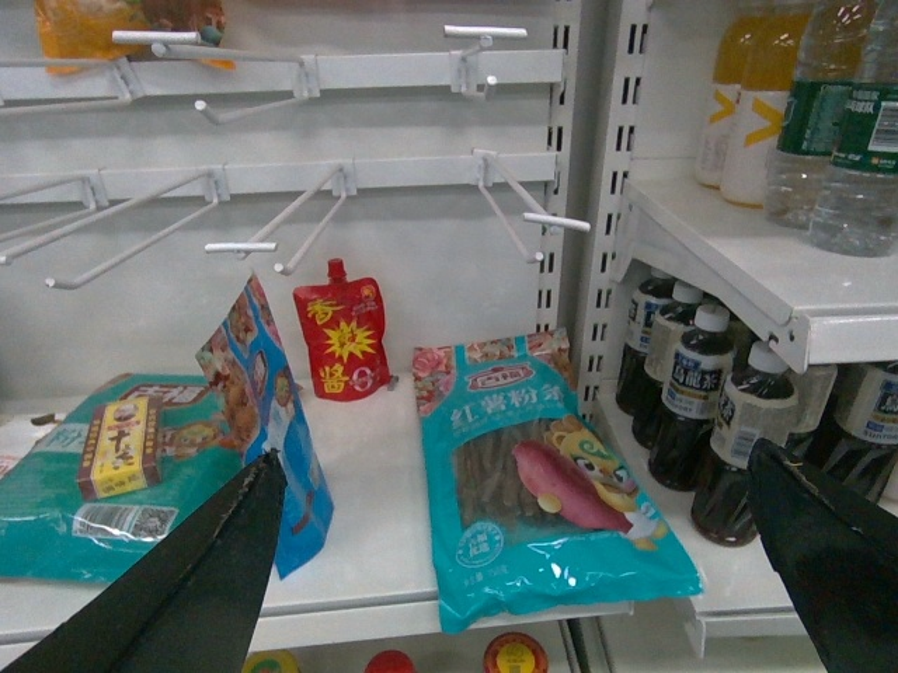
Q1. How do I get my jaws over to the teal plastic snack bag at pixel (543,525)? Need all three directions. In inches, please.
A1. right by 2.4; down by 11.3; forward by 9.8

